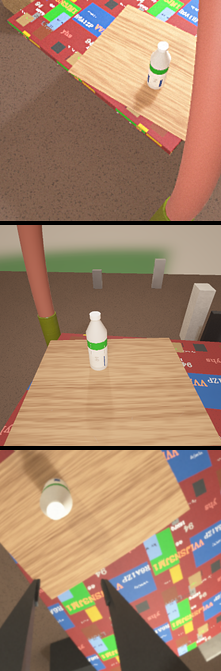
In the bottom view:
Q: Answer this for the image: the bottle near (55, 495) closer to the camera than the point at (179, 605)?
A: yes
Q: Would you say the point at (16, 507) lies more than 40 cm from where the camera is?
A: yes
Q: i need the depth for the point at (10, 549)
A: around 56.9 cm
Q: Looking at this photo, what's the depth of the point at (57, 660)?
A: around 183.8 cm
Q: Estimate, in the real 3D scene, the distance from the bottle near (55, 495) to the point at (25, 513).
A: around 19.7 cm
